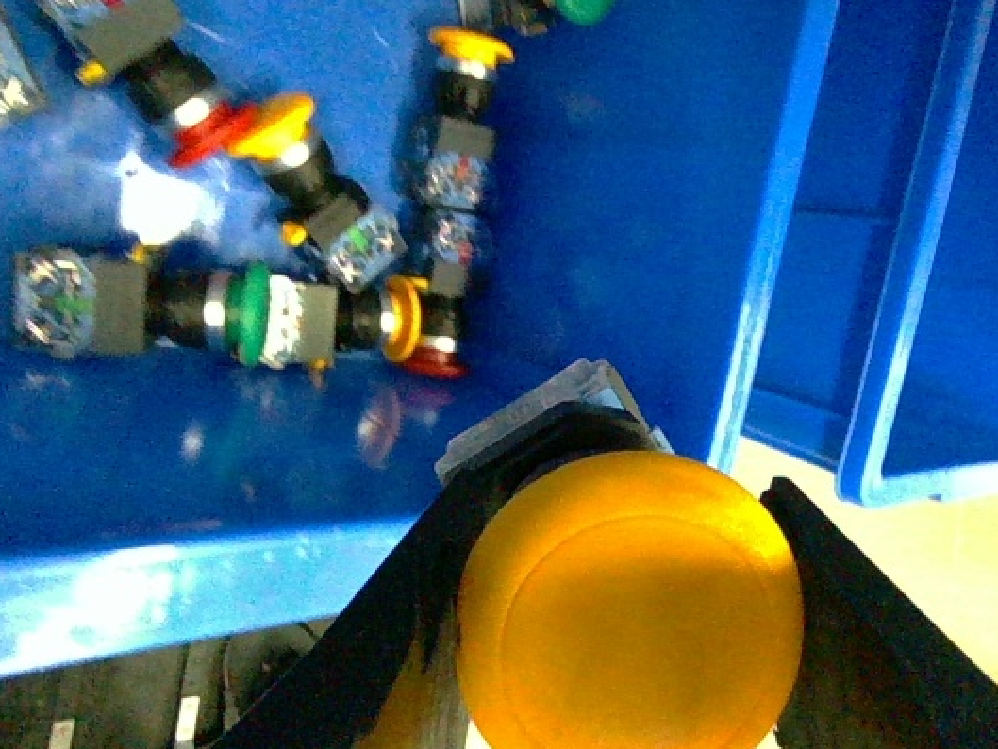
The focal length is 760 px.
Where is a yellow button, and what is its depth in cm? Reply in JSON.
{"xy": [631, 614], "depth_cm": 7.6}
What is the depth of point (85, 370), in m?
0.245
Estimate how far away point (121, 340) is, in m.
0.252
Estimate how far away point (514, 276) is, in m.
0.351
